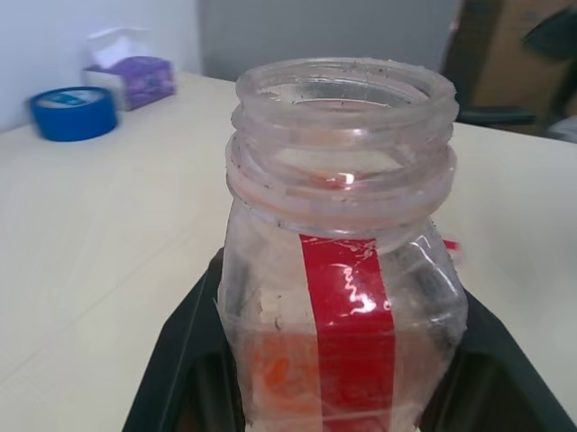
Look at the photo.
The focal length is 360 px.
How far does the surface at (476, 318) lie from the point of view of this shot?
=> It's roughly 65 millimetres from the lens.
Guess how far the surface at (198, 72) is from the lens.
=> Roughly 847 millimetres from the viewpoint.
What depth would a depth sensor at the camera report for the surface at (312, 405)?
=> Roughly 63 millimetres.
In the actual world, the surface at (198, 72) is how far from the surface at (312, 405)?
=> Approximately 900 millimetres.
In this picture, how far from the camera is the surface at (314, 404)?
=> 63 millimetres.
